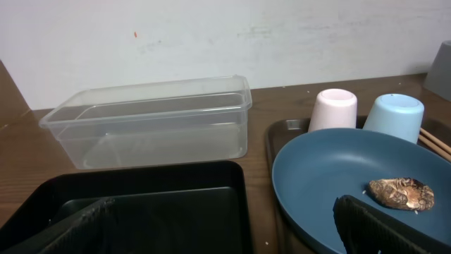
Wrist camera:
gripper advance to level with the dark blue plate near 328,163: 19.6 centimeters
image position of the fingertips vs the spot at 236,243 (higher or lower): higher
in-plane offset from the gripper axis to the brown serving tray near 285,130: right: 10.8 centimeters, down: 12.0 centimeters
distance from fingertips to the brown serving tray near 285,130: 35.0 centimeters
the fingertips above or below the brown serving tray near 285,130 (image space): below
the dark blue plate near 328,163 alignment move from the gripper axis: right: 14.1 centimeters, down: 11.4 centimeters
